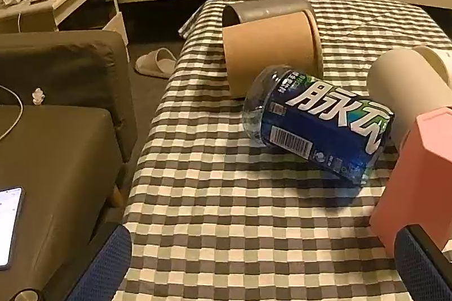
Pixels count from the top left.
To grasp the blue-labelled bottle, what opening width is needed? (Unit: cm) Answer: My estimate is 6.1 cm.
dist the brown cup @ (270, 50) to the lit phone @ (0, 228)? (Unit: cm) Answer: About 51.6 cm, straight-line.
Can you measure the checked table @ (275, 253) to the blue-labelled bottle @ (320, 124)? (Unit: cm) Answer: They're about 9.6 cm apart.
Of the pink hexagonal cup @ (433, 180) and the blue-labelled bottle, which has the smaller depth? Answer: Going with the pink hexagonal cup.
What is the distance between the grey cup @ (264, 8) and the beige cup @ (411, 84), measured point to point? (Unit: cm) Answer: Close to 19.3 cm.
